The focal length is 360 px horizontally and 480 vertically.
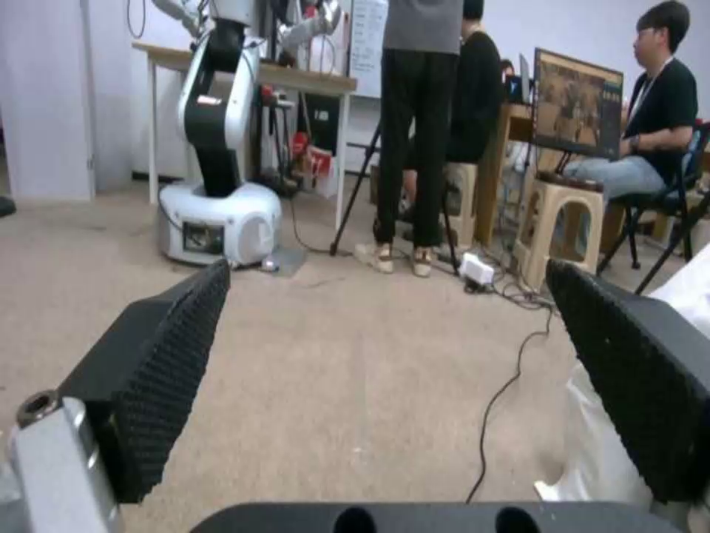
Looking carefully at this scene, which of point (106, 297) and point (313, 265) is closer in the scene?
point (106, 297)

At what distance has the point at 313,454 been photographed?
2.654 feet

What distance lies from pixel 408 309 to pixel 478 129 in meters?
1.092

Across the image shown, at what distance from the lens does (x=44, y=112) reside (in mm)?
1827

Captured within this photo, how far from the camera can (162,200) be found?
1.521 metres

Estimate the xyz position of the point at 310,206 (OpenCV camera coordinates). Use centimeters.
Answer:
(-34.5, -31.0, 265.9)

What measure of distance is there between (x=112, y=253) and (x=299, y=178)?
1635 millimetres

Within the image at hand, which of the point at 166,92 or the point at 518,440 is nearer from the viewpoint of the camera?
the point at 518,440

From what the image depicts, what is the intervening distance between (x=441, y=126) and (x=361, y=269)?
644 mm

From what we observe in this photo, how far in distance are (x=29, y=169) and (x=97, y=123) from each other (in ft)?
1.274

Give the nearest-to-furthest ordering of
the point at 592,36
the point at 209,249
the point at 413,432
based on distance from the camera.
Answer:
the point at 413,432
the point at 209,249
the point at 592,36

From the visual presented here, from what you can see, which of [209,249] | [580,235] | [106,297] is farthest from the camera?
[580,235]

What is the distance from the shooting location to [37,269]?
1311 mm

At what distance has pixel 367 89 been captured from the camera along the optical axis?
3375mm

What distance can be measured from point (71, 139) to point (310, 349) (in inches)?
67.21

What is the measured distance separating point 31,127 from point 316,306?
67.27 inches

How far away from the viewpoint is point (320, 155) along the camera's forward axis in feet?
9.301

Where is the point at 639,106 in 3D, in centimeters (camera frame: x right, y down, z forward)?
(162.5, -67.0, 206.5)

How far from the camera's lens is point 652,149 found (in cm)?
188.9

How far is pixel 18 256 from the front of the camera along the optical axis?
53.76 inches

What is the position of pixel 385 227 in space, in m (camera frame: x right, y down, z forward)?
(0.143, -0.133, 1.848)

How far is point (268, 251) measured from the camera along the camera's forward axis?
5.386ft

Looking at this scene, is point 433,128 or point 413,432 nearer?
point 413,432
